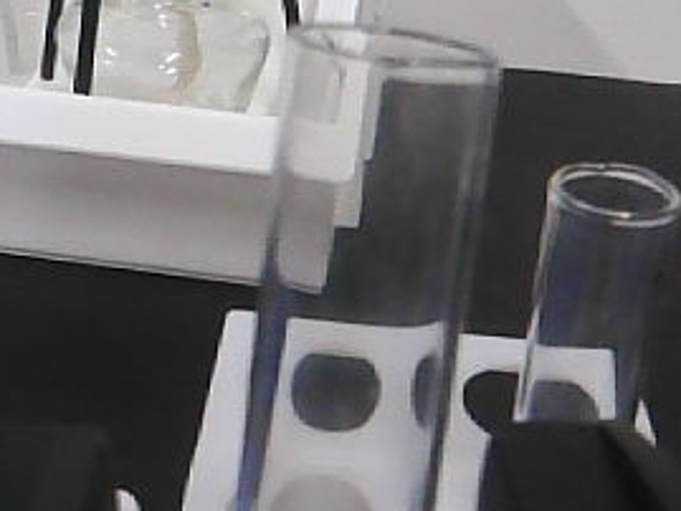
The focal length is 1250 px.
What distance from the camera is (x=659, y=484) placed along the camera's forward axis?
10.2cm

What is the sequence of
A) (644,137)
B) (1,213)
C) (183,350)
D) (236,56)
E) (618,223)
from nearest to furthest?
1. (618,223)
2. (183,350)
3. (1,213)
4. (236,56)
5. (644,137)

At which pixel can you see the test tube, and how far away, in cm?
[358, 269], 11.3 cm

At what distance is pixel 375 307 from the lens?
114 millimetres

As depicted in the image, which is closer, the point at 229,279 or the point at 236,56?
the point at 229,279

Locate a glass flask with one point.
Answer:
[155,41]

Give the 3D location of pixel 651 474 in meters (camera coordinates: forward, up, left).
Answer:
(0.104, -0.018, -0.025)

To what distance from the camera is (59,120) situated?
35.3 centimetres

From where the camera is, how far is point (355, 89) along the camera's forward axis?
0.104 m

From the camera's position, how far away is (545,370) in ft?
0.537

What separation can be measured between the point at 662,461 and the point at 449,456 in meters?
0.092

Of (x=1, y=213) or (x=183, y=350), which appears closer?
(x=183, y=350)

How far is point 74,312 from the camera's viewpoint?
14.82 inches

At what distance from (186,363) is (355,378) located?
0.807 ft

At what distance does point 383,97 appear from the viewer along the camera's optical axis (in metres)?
0.101

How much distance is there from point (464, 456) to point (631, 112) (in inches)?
14.79

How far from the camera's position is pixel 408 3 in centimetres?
56.9

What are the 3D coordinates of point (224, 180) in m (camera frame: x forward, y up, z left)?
(0.372, 0.022, 0.035)

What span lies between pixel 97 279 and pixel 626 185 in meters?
0.264
